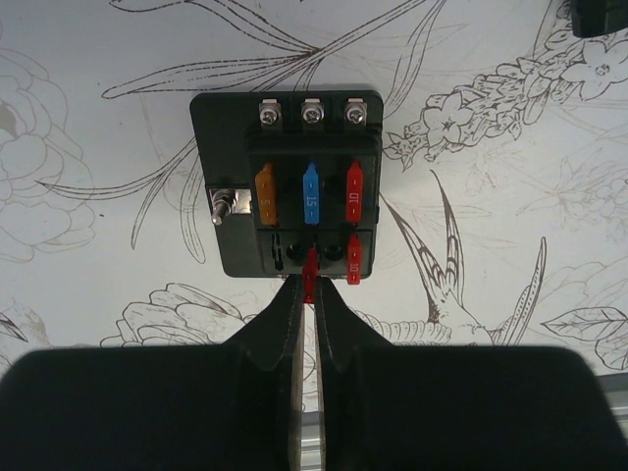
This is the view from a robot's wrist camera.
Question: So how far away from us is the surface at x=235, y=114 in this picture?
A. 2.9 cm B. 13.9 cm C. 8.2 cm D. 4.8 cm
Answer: B. 13.9 cm

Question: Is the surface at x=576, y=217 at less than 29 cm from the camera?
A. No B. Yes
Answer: B. Yes

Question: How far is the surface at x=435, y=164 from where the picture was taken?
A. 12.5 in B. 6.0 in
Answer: B. 6.0 in

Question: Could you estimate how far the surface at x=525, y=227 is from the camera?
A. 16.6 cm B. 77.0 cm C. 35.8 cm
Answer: A. 16.6 cm

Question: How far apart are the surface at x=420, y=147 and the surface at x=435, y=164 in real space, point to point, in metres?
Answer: 0.010 m

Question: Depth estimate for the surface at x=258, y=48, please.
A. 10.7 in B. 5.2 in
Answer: B. 5.2 in

